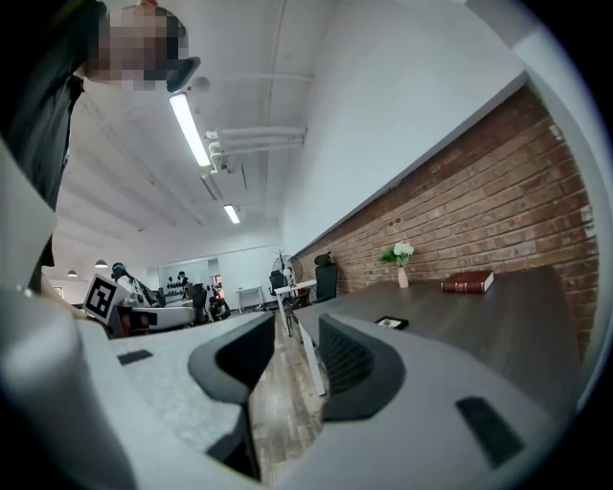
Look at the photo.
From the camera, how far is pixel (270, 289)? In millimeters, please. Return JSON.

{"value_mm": 4856}

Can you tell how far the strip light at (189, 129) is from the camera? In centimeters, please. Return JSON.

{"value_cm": 123.7}

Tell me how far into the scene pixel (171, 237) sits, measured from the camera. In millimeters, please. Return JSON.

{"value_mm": 4171}

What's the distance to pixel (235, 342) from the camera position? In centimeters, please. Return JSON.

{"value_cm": 6.8}

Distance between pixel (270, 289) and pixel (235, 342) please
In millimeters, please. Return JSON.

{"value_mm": 5109}

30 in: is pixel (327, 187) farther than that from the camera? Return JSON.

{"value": true}

